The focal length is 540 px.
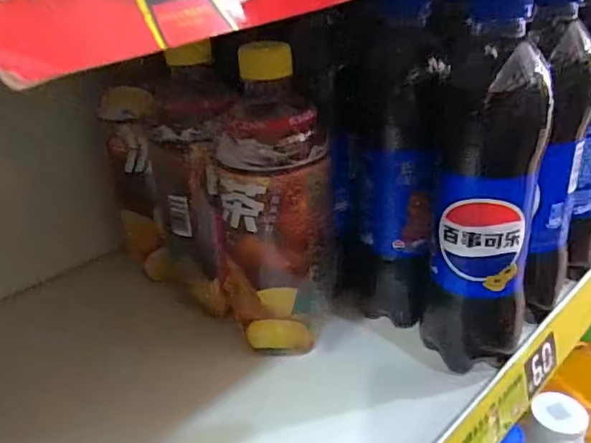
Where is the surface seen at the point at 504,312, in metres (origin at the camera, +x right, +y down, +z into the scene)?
(0.132, 0.058, 0.338)

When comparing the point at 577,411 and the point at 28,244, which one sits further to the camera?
the point at 28,244

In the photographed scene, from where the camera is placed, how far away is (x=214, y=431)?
315 mm

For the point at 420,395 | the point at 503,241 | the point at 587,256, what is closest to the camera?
the point at 503,241

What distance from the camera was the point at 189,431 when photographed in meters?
0.315

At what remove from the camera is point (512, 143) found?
290 mm

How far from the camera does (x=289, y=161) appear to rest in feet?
0.978

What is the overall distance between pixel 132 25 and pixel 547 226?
1.091ft

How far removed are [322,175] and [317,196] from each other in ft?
0.040

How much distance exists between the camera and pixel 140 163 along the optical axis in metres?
0.408

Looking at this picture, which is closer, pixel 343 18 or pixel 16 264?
pixel 343 18

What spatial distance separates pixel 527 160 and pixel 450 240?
0.061 metres

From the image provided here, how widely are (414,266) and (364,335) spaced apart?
66mm

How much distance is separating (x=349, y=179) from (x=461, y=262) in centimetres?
10.1

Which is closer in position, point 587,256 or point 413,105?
point 413,105

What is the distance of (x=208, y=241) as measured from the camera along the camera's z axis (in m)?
0.375

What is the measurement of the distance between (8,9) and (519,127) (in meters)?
0.269

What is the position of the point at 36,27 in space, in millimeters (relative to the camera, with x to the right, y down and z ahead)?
(-34, -25, 70)

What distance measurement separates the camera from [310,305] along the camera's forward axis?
354mm

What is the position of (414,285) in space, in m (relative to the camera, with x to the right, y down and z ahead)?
(0.084, 0.045, 0.376)

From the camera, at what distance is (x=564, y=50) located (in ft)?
1.032

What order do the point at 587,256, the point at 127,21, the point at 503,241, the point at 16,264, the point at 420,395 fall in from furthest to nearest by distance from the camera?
the point at 16,264 → the point at 587,256 → the point at 420,395 → the point at 503,241 → the point at 127,21

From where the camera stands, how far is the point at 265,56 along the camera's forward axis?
305 mm
